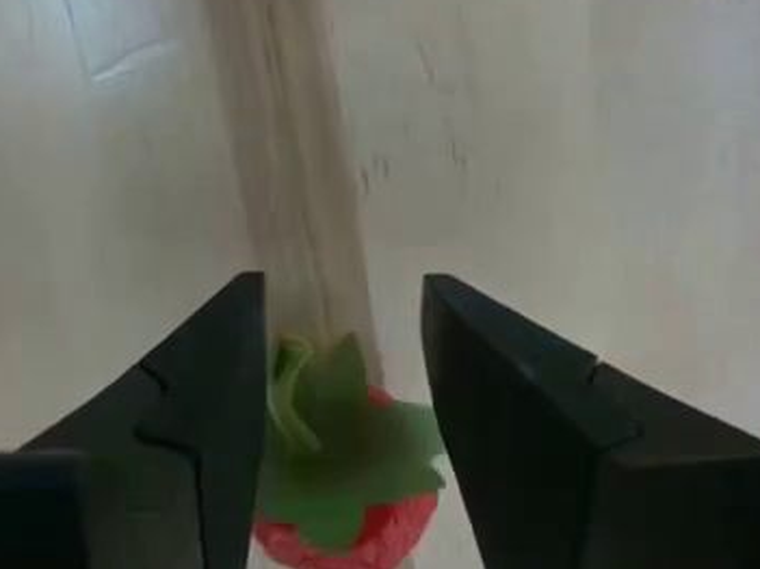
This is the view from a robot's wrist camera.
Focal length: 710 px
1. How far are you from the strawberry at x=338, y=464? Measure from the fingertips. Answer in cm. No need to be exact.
around 3 cm
